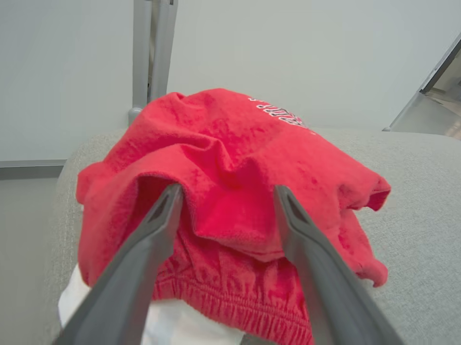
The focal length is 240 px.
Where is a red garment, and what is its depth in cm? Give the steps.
Pixel: (212, 140)
Endpoints: (205, 315), (270, 105)
Span in the image = sqrt((270 - 205)^2 + (315 - 105)^2) = 220 px
True span: about 13.9 cm
Distance from the camera = focal length * true span / span in the image = 240 * 13.9 / 220 = 15.2 cm
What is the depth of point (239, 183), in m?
0.132
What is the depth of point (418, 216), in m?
0.300
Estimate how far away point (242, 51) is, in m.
0.577
